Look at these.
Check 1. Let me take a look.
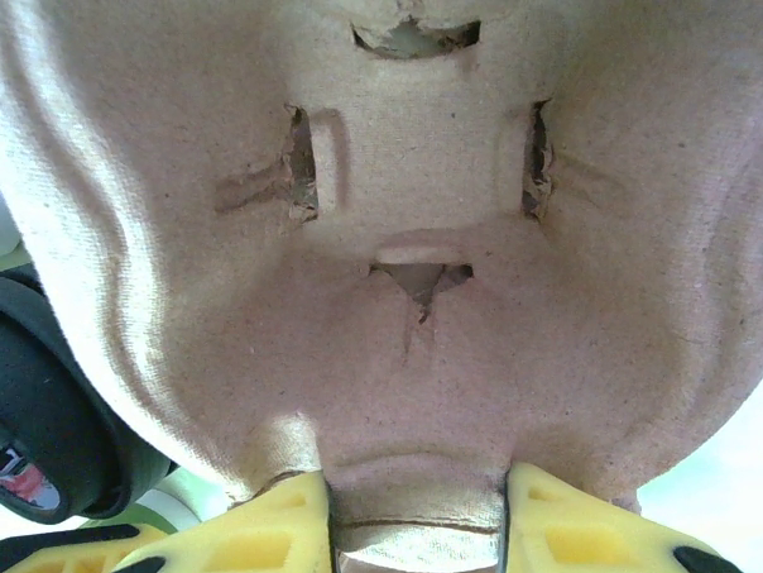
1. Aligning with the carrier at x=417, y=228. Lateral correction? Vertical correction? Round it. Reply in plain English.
For a straight-on approach to the carrier at x=417, y=228, shift the end effector 0.00 metres right and 0.04 metres up.
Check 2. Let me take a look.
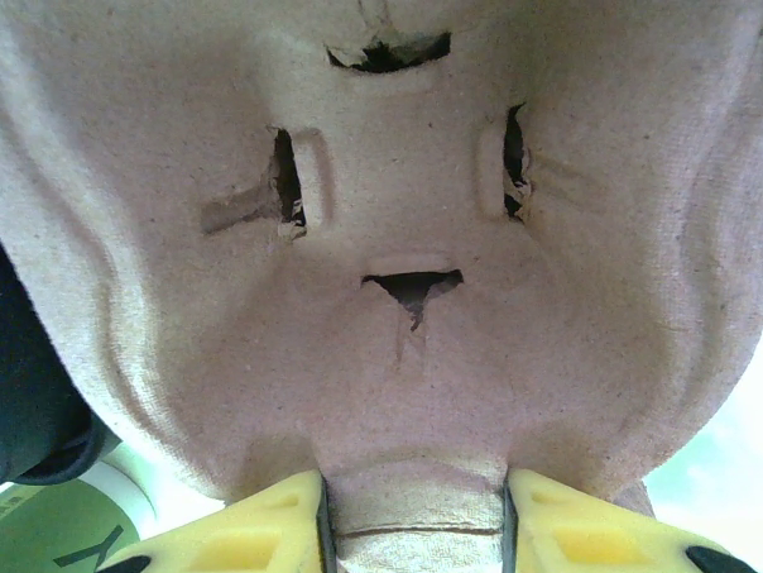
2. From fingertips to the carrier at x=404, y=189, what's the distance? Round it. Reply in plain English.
The distance separating the carrier at x=404, y=189 from the fingertips is 0.06 metres.
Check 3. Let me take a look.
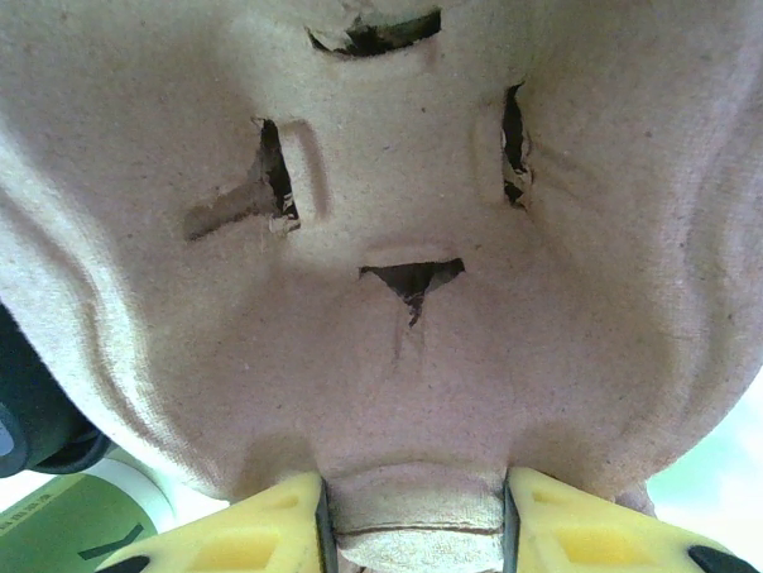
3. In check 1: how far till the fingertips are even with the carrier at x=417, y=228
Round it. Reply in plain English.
Measured along the approach axis, the fingertips are short of the carrier at x=417, y=228 by 0.04 metres.
